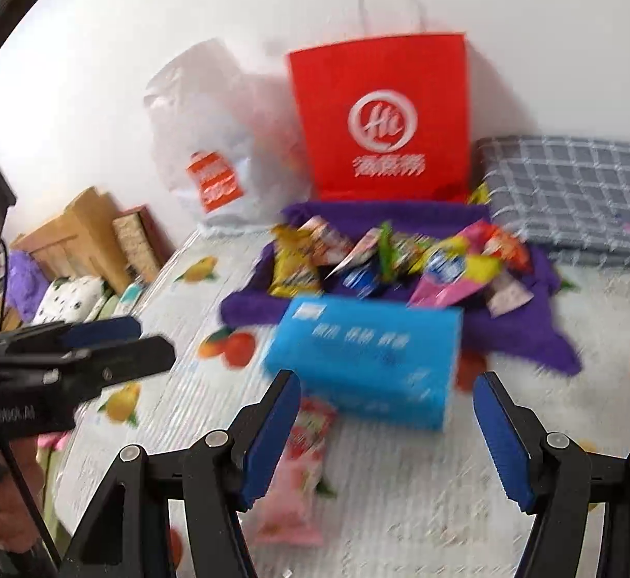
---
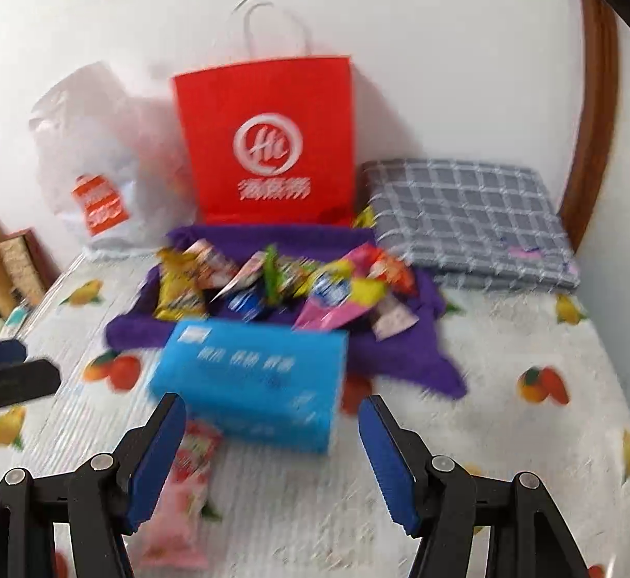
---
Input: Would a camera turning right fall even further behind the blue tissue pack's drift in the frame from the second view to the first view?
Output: no
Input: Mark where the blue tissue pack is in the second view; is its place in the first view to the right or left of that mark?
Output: right
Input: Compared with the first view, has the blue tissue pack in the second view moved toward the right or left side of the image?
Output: left
